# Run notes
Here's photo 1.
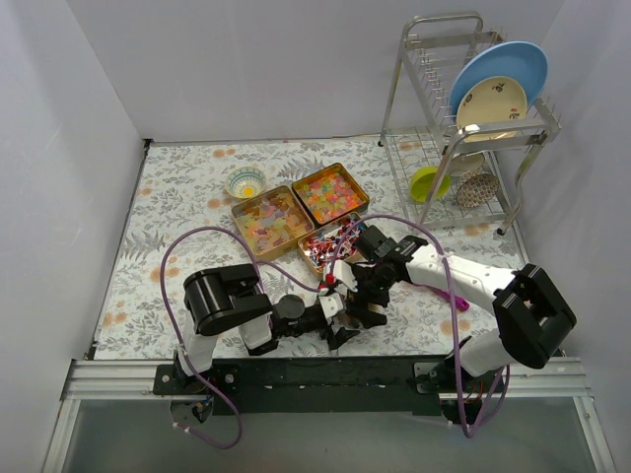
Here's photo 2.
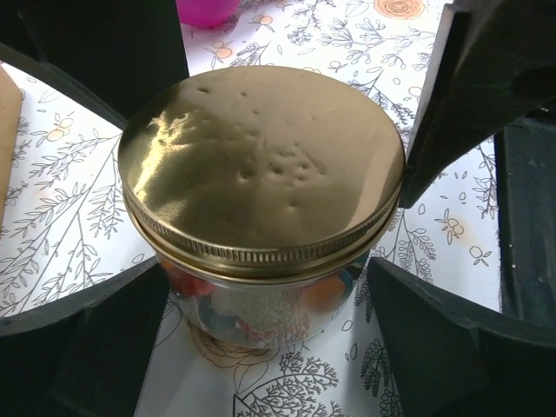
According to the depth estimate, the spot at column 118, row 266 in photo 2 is 15.1 centimeters from the camera.
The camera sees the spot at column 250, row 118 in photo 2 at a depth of 9.7 centimeters.
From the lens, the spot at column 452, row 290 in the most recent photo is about 14.4 centimeters away.
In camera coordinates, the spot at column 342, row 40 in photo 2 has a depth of 21.9 centimeters.
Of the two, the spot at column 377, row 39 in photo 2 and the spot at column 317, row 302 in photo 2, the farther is the spot at column 377, row 39 in photo 2.
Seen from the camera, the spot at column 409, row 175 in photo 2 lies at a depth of 8.9 centimeters.
